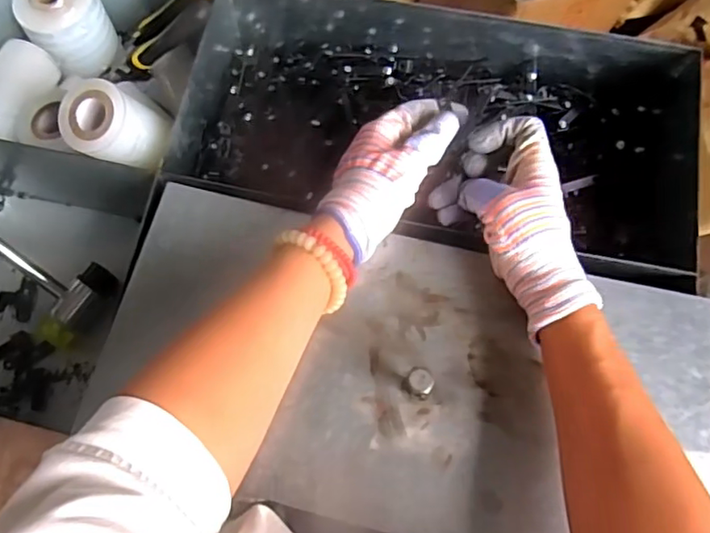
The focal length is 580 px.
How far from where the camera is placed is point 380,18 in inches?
21.88

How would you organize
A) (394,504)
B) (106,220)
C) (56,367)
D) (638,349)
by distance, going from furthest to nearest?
(106,220) → (56,367) → (638,349) → (394,504)

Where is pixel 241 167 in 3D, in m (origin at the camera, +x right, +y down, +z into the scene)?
(-0.104, -0.089, 0.516)

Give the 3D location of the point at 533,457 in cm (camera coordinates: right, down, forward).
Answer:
(11.3, 12.3, 39.2)

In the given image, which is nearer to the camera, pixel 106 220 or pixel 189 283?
pixel 189 283

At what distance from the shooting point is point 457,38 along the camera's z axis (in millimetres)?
551

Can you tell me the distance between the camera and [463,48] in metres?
0.546

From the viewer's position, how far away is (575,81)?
573 mm

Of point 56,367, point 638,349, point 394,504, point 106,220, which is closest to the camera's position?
point 394,504

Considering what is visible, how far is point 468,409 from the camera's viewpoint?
399 mm

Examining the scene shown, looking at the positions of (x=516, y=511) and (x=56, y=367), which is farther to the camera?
(x=56, y=367)

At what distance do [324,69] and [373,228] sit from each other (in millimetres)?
225

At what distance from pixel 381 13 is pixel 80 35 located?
284 mm

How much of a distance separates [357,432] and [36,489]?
0.212 m

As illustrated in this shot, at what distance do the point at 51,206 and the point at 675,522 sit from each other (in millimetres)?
558

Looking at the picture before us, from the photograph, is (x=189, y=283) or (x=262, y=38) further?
(x=262, y=38)

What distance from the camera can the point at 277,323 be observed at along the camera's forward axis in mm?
325

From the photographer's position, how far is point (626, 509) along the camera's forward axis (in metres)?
0.314

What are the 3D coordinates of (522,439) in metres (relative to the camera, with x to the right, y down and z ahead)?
(0.106, 0.112, 0.395)

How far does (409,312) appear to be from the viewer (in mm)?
421

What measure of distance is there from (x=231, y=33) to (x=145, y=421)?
44.9 cm

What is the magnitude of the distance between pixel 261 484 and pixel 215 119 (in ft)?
1.164

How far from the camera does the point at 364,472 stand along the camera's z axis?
38.1cm
